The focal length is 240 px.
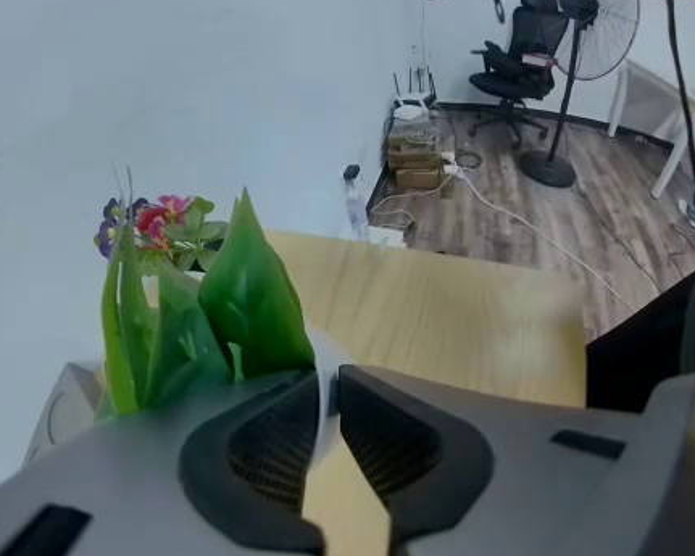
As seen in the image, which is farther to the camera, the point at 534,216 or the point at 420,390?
the point at 534,216

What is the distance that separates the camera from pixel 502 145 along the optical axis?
154.7 cm

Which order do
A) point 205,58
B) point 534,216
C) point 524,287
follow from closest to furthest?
point 524,287 → point 205,58 → point 534,216

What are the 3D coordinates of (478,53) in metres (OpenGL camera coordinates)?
(1.069, 1.698, -1.324)

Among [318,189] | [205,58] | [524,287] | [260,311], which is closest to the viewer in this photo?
[260,311]

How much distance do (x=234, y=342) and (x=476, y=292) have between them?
250 millimetres

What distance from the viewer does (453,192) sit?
54.80 inches

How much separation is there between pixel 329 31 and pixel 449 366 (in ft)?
3.445

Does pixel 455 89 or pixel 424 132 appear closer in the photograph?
pixel 424 132

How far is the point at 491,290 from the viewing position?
0.841 feet

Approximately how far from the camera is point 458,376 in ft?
0.725

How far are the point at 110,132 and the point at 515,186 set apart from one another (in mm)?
1837

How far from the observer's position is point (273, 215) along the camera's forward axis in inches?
24.73

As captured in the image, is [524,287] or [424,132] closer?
[524,287]

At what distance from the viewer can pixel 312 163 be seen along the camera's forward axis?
73.7cm

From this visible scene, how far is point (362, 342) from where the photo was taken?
0.838ft

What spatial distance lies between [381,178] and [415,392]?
1.569 m

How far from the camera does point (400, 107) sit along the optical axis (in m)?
1.366

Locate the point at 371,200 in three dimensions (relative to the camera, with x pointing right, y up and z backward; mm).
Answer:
(149, 461, -1404)

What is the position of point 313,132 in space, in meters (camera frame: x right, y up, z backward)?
(-0.106, 0.474, -0.705)

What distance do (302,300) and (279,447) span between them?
0.729ft

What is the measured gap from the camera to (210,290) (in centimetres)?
9.8

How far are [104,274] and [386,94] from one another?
64.22 inches
